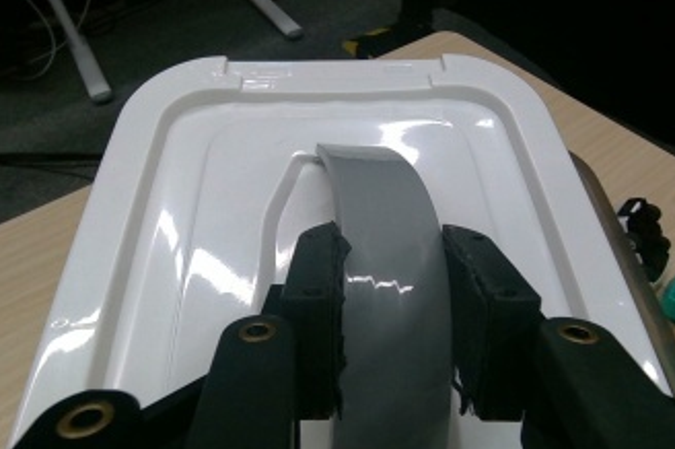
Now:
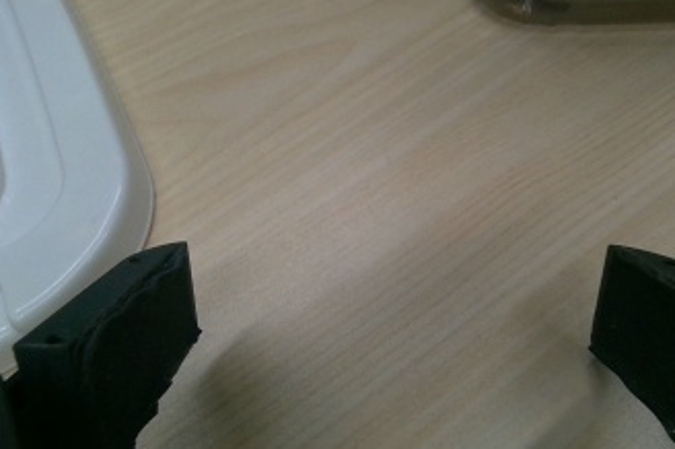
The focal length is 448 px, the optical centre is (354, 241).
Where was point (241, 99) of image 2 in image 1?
out of view
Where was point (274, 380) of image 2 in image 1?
out of view
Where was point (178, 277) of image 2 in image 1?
on the gripper
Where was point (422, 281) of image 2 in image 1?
out of view
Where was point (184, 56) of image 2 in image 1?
out of view
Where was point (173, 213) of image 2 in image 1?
out of view
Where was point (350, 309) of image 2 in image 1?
out of view
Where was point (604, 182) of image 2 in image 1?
out of view
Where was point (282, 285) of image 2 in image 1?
out of view
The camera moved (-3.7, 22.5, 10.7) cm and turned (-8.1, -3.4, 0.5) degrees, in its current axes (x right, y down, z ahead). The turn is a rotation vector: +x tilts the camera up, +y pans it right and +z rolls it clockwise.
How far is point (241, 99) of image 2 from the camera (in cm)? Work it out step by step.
In image 1: out of view, so can't triangulate
Depth by eye ≈ 14.8 cm
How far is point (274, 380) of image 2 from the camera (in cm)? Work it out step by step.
In image 1: out of view, so can't triangulate
Depth by eye ≈ 10.5 cm
